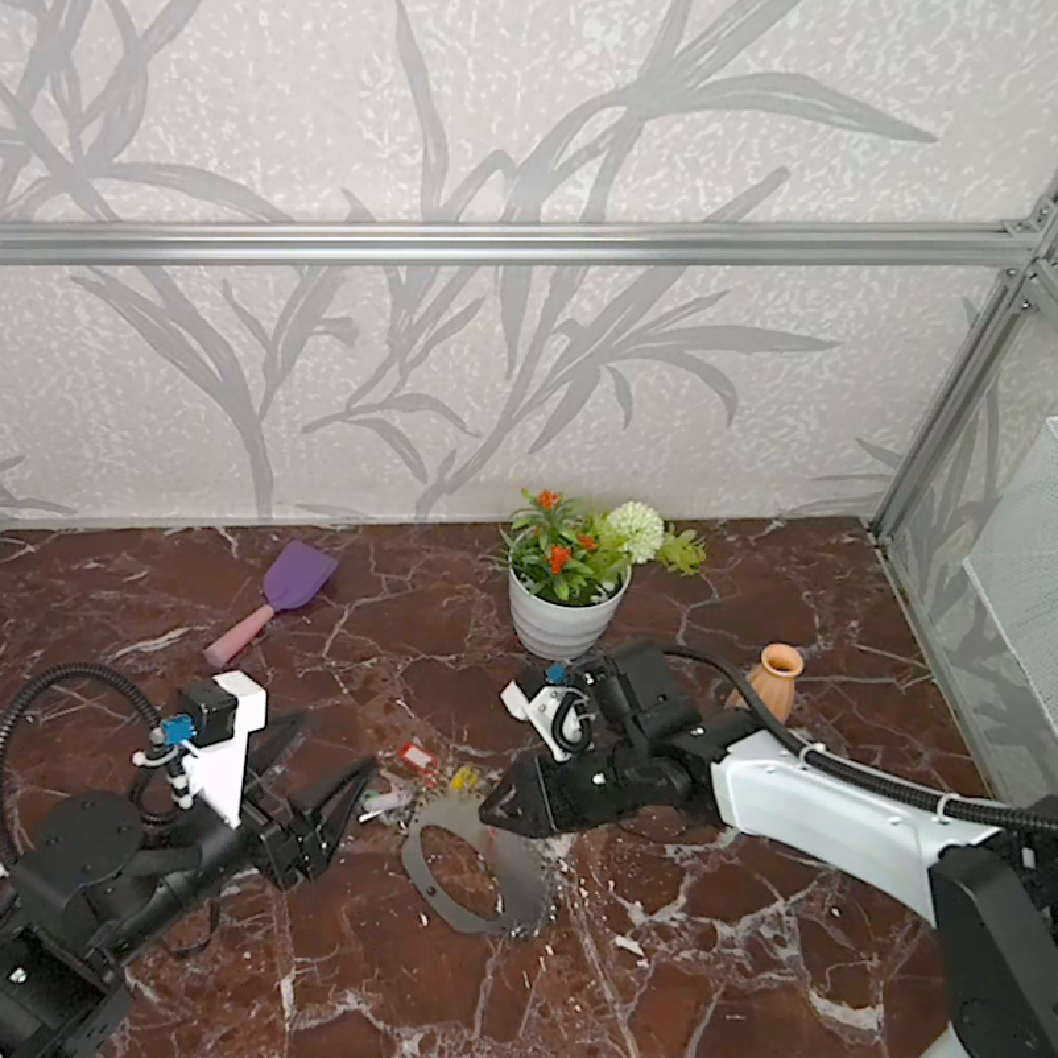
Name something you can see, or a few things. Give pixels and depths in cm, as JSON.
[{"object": "purple pink toy spatula", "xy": [300, 573], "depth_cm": 117.5}, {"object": "white pot with flowers", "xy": [567, 573], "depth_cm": 99.5}]
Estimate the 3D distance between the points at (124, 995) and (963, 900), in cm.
45.0
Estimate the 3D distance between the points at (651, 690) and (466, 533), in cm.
53.2
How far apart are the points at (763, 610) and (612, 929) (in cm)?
46.1
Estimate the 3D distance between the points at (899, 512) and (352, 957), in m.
0.881
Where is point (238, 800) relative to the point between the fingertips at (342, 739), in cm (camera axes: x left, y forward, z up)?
6.1, -8.3, -2.7
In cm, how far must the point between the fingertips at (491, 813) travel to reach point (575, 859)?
12.3
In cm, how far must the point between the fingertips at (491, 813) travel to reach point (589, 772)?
13.0
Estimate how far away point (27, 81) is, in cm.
86.0
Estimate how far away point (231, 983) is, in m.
0.872
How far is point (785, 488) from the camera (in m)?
1.242
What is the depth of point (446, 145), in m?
0.913
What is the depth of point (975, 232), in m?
0.960
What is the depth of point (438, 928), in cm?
90.1
